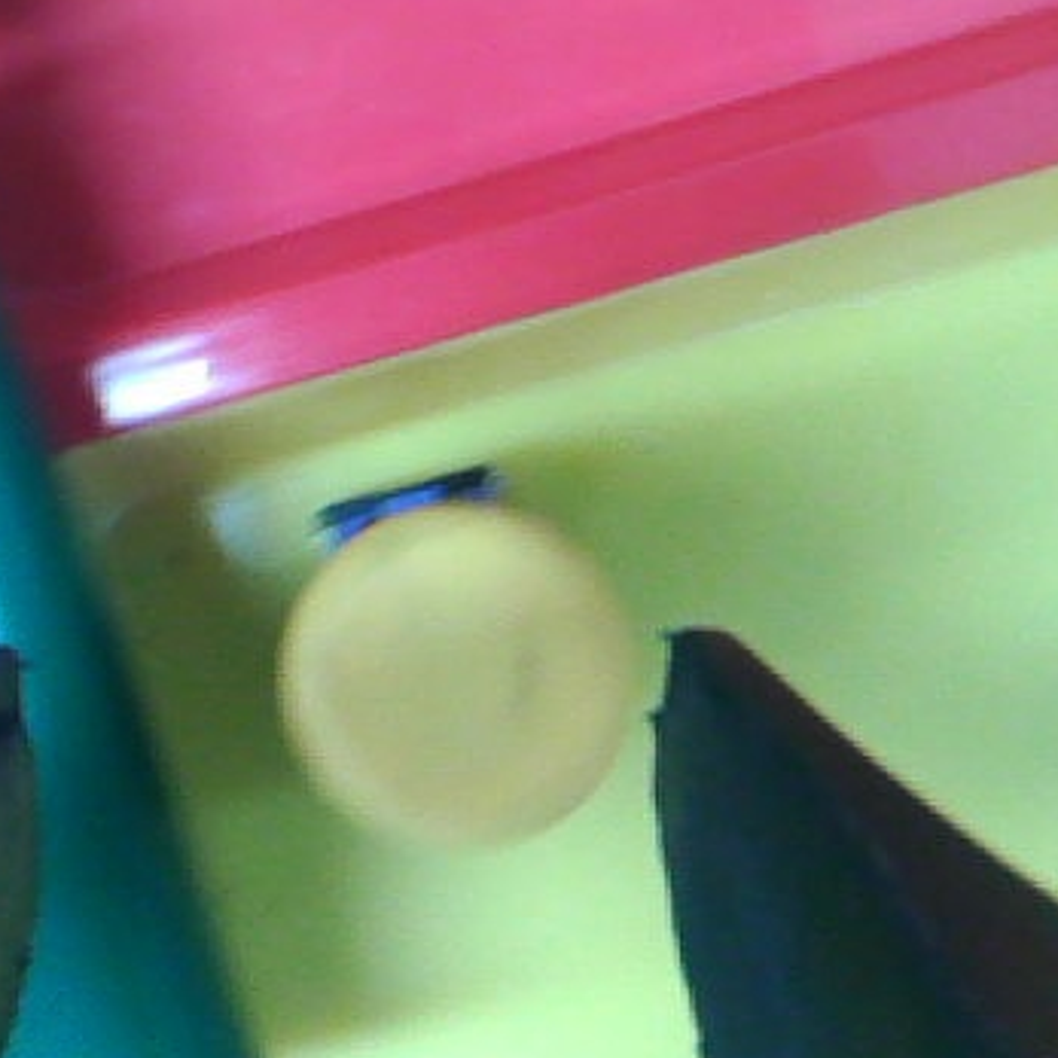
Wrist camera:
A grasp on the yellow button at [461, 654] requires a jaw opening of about 4 centimeters.
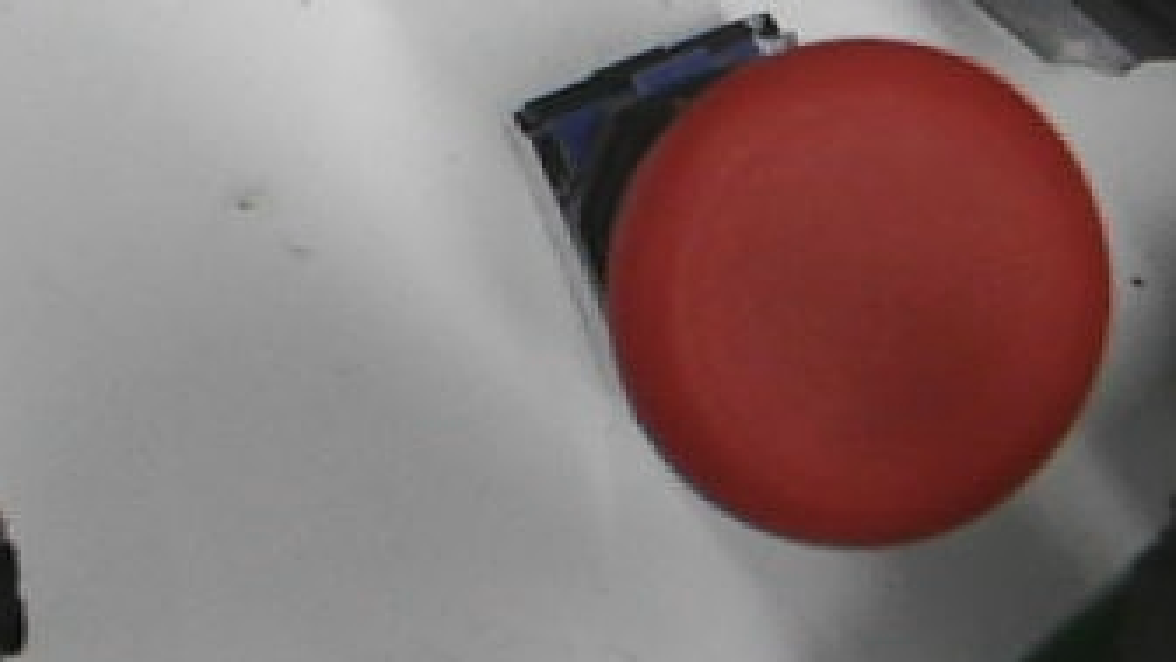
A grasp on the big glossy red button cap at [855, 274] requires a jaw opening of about 4 centimeters.
